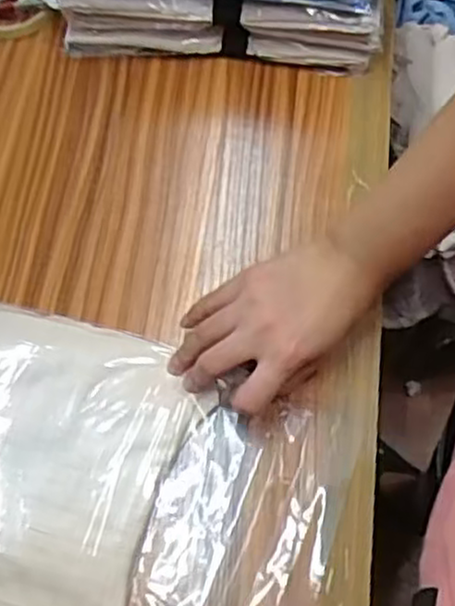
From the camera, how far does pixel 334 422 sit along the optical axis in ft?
1.62

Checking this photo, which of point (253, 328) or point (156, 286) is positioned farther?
point (156, 286)

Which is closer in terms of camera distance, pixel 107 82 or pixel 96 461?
pixel 96 461

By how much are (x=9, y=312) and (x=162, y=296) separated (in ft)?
0.35

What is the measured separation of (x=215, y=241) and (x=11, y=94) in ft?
0.72

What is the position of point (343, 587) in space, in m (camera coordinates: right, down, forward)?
(0.071, 0.172, 0.458)

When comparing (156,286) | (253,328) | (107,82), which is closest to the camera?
(253,328)

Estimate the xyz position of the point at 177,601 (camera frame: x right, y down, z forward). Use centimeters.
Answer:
(-3.0, 17.9, 45.8)

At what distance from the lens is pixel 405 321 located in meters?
1.03

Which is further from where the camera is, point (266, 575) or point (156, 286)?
point (156, 286)

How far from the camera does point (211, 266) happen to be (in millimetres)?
541

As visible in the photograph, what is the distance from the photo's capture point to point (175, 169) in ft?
1.89

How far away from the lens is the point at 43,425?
47.5 cm

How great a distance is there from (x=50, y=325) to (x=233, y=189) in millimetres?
172

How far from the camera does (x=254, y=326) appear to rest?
17.73 inches

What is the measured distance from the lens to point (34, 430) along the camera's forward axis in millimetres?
471

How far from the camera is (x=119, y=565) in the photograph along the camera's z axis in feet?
1.48

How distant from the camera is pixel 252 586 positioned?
46.0 cm

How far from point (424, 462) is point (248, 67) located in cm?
88.6

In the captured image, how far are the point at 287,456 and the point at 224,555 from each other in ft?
0.23

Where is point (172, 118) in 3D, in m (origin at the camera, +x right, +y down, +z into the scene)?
(-0.045, -0.152, 0.601)

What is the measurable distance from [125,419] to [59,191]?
0.630 feet

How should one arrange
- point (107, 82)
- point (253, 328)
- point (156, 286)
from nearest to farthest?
point (253, 328)
point (156, 286)
point (107, 82)
